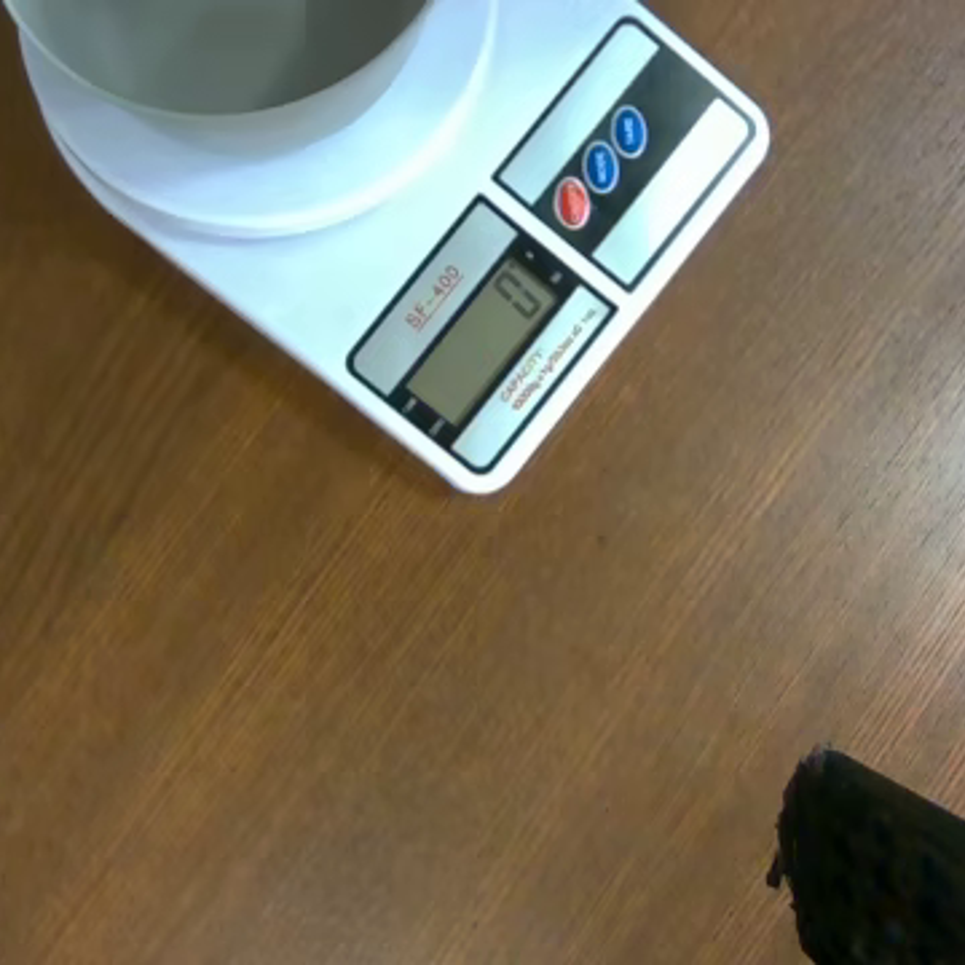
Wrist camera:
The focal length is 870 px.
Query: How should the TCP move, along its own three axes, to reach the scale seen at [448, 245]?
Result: right 1.7cm, then up 2.1cm, then forward 19.9cm
